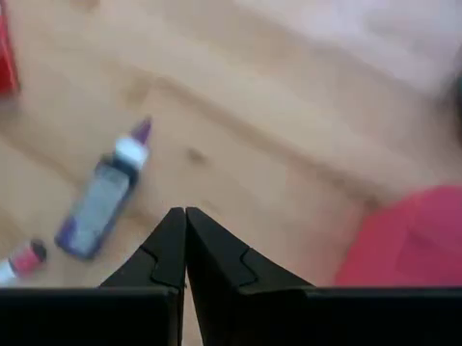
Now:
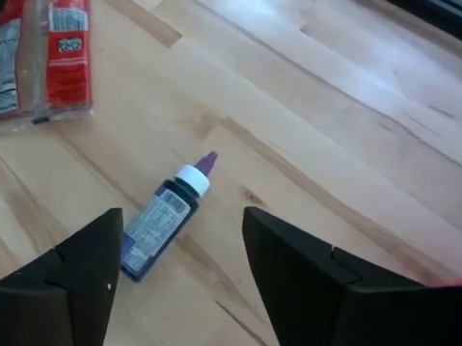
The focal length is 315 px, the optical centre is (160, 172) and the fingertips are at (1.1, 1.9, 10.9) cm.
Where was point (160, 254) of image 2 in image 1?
[110, 232]
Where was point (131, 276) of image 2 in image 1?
[82, 257]
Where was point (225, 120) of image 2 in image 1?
[159, 84]
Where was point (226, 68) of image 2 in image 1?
[159, 24]
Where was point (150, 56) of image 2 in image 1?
[74, 26]
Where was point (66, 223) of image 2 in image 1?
[17, 215]
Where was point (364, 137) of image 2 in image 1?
[310, 75]
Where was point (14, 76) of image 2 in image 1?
out of view
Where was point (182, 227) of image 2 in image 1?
[129, 200]
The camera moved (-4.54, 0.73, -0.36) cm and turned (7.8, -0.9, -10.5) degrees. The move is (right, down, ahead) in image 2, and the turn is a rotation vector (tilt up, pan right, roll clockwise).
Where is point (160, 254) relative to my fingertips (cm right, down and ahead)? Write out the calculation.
In image 1: (110, 232)
Lens distortion: small
Corrected for the turn = (110, 232) rotated by (-7.8, 0.9, 10.5) degrees = (99, 267)
Parallax in x = 99 - 160 = -61 px
Pixels from centre = 99 - 160 = -61 px
Depth = (focal length * move right - pixels from centre * move ahead) / parallax = (315 * (-4.54) - (-61) * (-0.36)) / (-61) = (-1430.1 - 21.96) / (-61) = -1452.06 / (-61) = 23.8 cm
Right of the camera = (x - centre x) * depth / focal length = (160 - 160) * 23.8 / 315 = 0.0 cm
Down from the camera = (y - centre y) * depth / focal length = (254 - 172) * 23.8 / 315 = 6.2 cm
Offset = (right, down, depth) - fingertips = (0.0, 6.2, 23.8) - (1.1, 1.9, 10.9) = (-1.1, 4.3, 12.9) cm
Between the fingers? no
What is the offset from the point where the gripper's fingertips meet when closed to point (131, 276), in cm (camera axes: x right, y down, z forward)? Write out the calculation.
In image 1: (82, 257)
Lens distortion: small
Corrected for the turn = (82, 257) rotated by (-7.8, 0.9, 10.5) degrees = (65, 288)
Parallax in x = 65 - 131 = -66 px
Pixels from centre = 65 - 160 = -95 px
Depth = (focal length * move right - pixels from centre * move ahead) / parallax = (315 * (-4.54) - (-95) * (-0.36)) / (-66) = (-1430.1 - 34.2) / (-66) = -1464.3 / (-66) = 22.2 cm
Right of the camera = (x - centre x) * depth / focal length = (131 - 160) * 22.2 / 315 = -2.0 cm
Down from the camera = (y - centre y) * depth / focal length = (276 - 172) * 22.2 / 315 = 7.3 cm
Offset = (right, down, depth) - fingertips = (-2.0, 7.3, 22.2) - (1.1, 1.9, 10.9) = (-3.1, 5.4, 11.3) cm
Between the fingers? no
